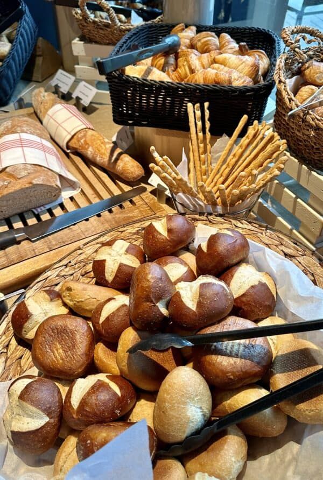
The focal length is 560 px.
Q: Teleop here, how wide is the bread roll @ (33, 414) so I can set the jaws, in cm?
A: My estimate is 6.7 centimeters.
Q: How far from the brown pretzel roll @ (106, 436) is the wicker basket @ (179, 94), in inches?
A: Looks like 25.7 inches.
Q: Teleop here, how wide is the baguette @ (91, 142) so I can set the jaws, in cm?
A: Approximately 6.0 centimeters.
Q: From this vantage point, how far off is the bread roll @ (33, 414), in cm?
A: 66.0 centimeters.
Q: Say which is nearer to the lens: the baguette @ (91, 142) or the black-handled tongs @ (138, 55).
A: The black-handled tongs is in front.
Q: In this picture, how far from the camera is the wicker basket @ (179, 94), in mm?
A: I'd say 1045 millimeters.
